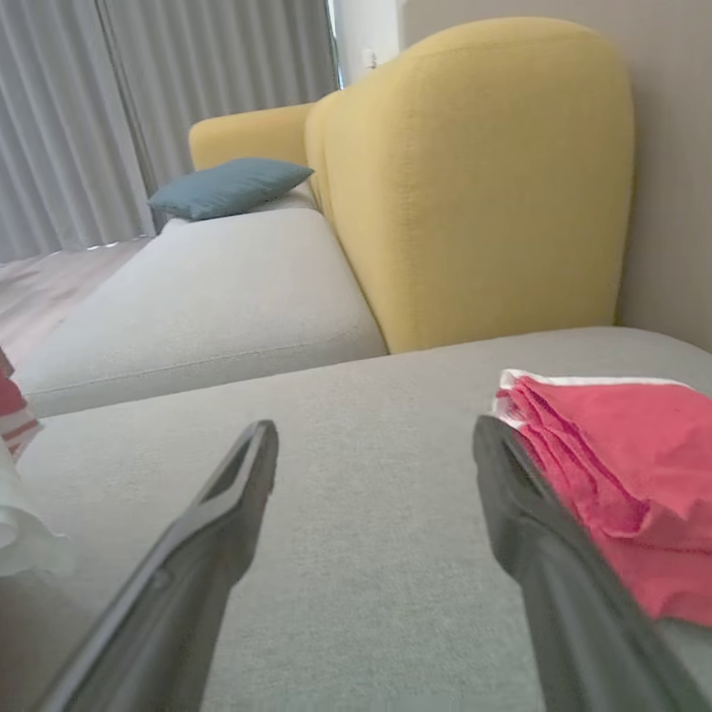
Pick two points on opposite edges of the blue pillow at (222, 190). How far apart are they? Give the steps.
True size ≈ 53.5 cm
Endpoints: (161, 210), (302, 166)
Size in the image = √((302 - 161)² + (210 - 166)²) = 148 px
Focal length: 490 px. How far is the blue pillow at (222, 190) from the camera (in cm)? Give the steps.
Depth = focal length × true size / size in the image = 490 × 53.5 / 148 = 177.1 cm
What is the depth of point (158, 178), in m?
3.44
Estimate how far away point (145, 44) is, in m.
3.08
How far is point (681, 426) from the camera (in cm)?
29.0
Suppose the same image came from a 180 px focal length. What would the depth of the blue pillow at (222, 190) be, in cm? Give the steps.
Depth = focal length × true size / size in the image = 180 × 53.5 / 148 = 65.1 cm
